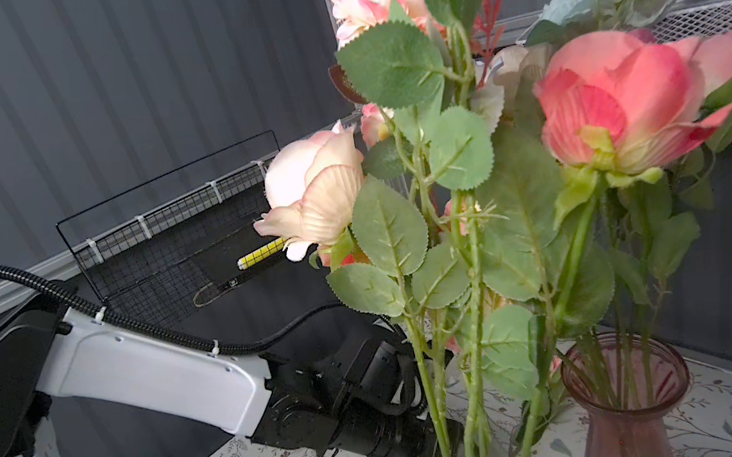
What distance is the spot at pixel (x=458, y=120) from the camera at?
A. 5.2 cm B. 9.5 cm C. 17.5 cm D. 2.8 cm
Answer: C
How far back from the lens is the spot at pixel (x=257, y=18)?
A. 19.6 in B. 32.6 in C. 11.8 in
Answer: B
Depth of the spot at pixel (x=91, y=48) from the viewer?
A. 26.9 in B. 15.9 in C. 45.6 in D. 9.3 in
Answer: A
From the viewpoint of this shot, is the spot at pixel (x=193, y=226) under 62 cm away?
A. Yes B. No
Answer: B
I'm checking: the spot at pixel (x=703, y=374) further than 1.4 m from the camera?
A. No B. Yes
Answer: A
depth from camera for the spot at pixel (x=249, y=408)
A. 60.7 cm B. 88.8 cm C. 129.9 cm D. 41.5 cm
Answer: D
